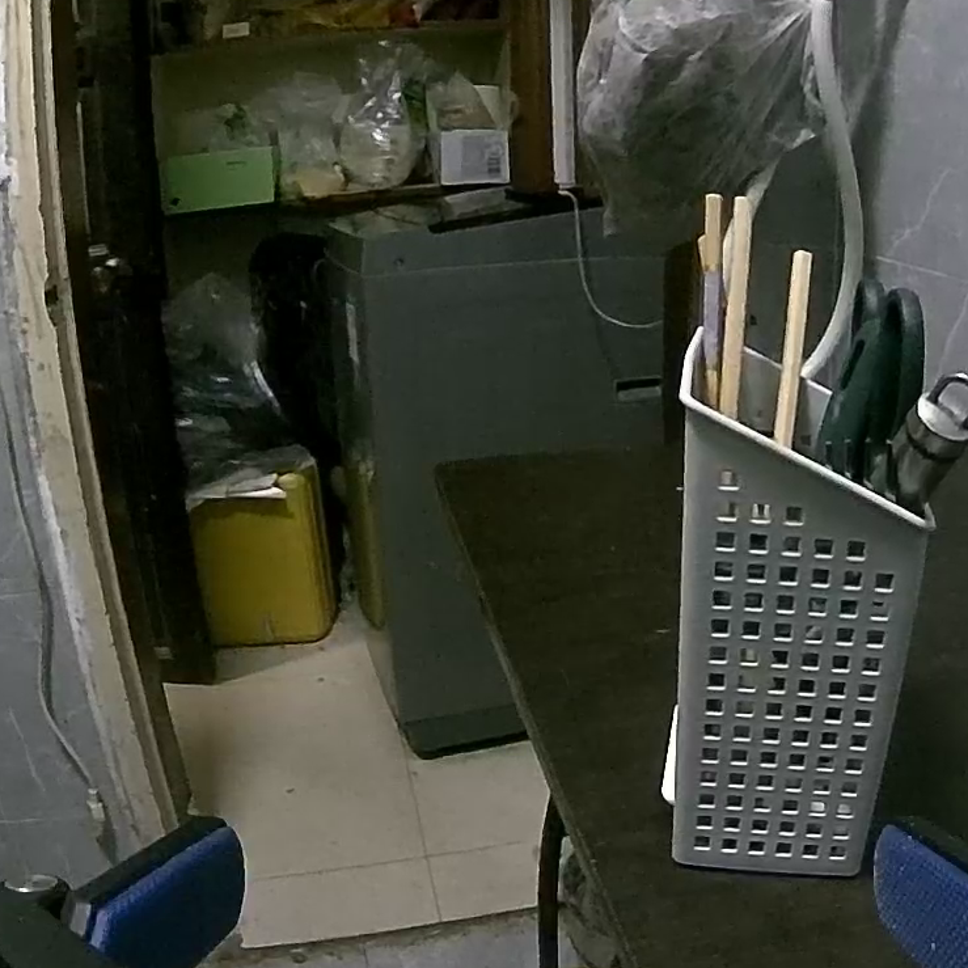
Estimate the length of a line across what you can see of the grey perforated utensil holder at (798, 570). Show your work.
Actual size ≈ 7.3 cm
Opposite edges: (681, 605), (915, 609)
Size in the image = √((915 − 681)² + (609 − 605)²) = 234 px
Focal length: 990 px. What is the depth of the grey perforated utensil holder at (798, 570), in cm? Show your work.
Distance = focal length × actual size / size in the image = 990 × 7.3 / 234 = 30.9 cm
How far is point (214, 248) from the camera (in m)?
1.977
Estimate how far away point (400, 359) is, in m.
1.322
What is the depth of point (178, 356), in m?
1.754
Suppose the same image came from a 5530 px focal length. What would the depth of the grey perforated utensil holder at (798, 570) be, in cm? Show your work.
Distance = focal length × actual size / size in the image = 5530 × 7.3 / 234 = 172.5 cm
